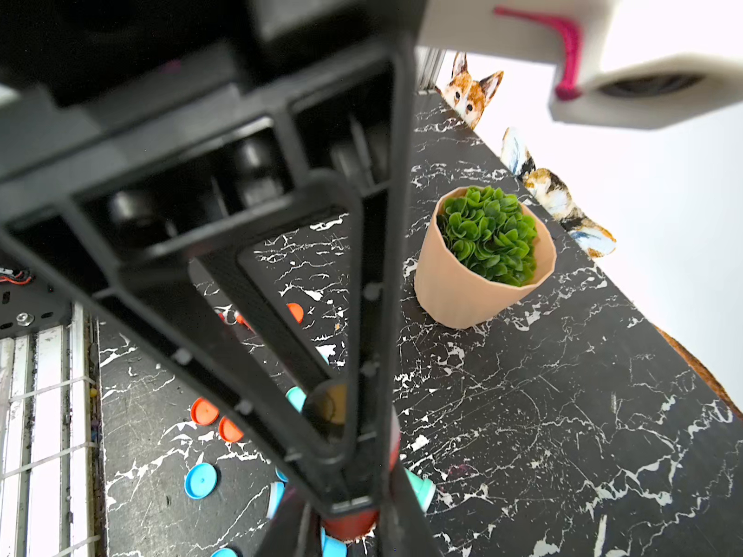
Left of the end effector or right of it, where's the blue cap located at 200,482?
left

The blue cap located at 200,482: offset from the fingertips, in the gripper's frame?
left by 14.0 centimetres, down by 19.1 centimetres, forward by 11.4 centimetres

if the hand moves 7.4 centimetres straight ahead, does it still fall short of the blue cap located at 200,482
yes

